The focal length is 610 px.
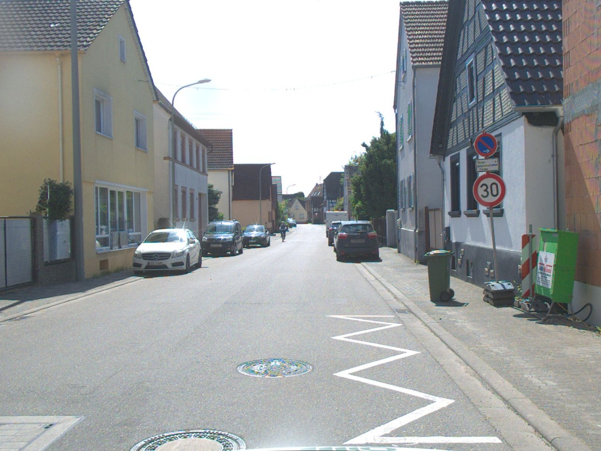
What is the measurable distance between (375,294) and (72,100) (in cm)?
1125

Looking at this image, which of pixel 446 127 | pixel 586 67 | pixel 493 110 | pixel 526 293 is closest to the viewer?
pixel 586 67

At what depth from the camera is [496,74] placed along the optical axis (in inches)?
479

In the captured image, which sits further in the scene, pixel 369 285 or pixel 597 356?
pixel 369 285

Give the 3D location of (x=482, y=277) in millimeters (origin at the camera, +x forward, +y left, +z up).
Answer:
(13323, -4036, -1088)

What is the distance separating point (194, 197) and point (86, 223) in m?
16.3

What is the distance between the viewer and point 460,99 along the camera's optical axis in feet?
49.7

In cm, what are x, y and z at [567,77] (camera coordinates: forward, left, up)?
(972, -432, 229)

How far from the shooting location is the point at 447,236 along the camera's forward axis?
1685 centimetres

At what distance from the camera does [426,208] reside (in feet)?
70.3

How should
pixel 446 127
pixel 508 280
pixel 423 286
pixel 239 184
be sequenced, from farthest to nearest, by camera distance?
pixel 239 184 → pixel 446 127 → pixel 423 286 → pixel 508 280

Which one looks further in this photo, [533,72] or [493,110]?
[493,110]

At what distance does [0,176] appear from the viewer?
18.4m

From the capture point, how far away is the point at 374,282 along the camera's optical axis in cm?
1621

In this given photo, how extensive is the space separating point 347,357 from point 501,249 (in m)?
6.29

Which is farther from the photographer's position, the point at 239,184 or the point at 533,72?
the point at 239,184

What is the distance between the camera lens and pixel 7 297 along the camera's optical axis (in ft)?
45.4

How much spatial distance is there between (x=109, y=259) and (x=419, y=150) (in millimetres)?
11405

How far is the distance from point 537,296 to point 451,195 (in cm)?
692

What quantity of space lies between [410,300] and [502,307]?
1964 mm

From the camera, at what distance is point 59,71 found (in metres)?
18.5

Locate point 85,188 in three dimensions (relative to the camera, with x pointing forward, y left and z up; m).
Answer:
(18.80, 6.61, 1.07)

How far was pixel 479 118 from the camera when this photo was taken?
1347 centimetres
